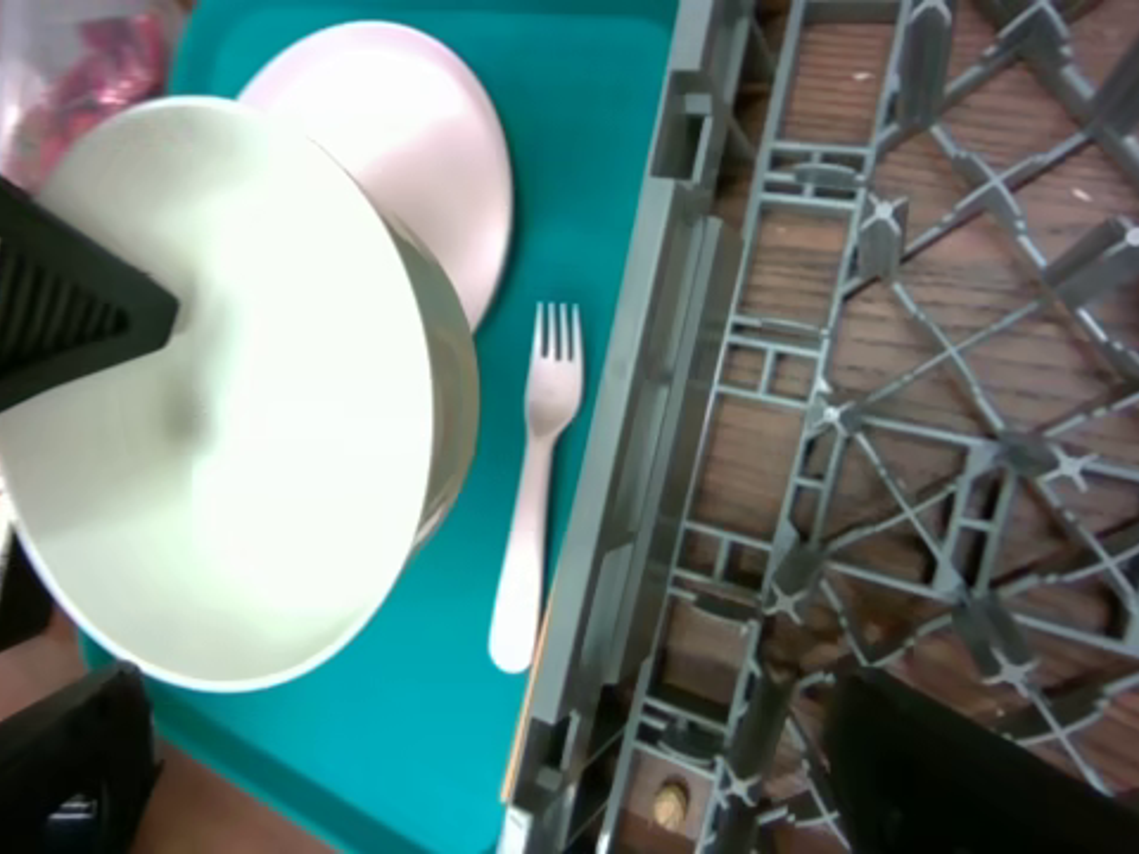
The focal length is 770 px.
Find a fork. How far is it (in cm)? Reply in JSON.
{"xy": [556, 371], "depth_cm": 32.1}
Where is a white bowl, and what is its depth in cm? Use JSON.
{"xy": [236, 473], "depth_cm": 21.0}
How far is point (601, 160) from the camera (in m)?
0.32
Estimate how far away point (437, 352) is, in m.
0.15
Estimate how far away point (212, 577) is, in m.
0.20
